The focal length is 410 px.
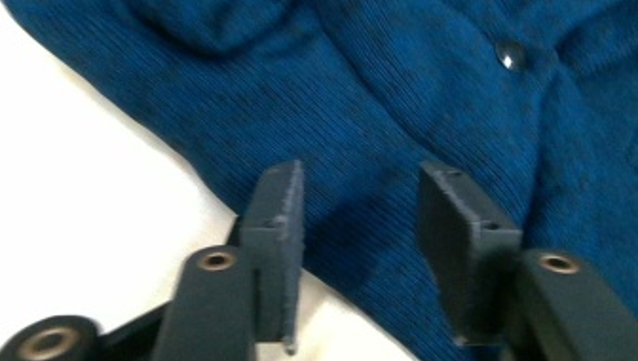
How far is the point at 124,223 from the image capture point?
12.8cm

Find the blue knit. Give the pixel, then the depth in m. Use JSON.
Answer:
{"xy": [378, 84], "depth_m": 0.138}

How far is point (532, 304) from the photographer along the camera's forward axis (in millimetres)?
63

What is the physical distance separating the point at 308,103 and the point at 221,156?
0.107 ft

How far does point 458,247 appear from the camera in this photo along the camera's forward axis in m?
0.078

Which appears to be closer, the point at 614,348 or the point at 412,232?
the point at 614,348

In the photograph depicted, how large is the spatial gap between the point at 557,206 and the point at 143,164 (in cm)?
13.4

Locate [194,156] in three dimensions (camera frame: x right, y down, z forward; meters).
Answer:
(-0.038, -0.007, 0.128)

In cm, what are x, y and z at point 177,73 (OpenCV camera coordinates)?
(-4.4, -3.4, 12.9)

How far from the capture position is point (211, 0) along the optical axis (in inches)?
5.07

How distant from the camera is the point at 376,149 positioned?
0.424 ft

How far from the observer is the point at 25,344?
56 mm

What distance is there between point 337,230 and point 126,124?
0.077 meters

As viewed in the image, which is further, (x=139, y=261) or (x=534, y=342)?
(x=139, y=261)

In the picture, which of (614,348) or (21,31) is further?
(21,31)

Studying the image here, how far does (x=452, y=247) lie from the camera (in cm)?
8.0

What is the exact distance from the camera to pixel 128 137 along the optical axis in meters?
0.134
